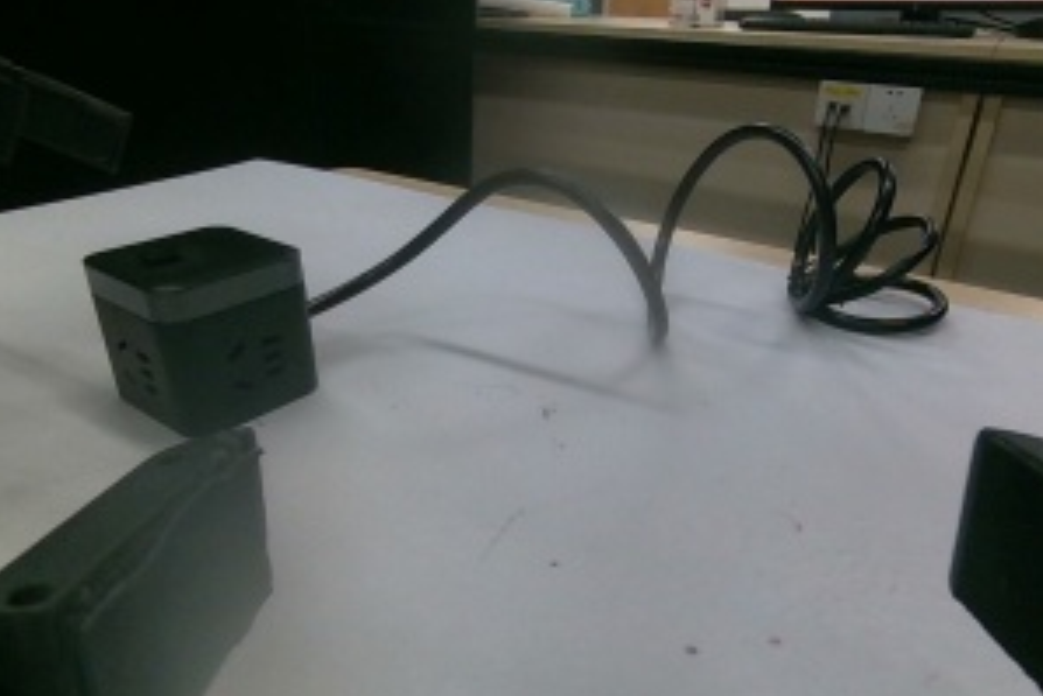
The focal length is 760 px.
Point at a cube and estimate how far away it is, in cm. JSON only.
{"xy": [194, 320], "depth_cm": 25.1}
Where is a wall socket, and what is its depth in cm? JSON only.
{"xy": [873, 106], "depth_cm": 131.6}
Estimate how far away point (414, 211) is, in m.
0.526
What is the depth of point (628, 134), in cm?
156.7
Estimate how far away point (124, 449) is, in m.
0.263
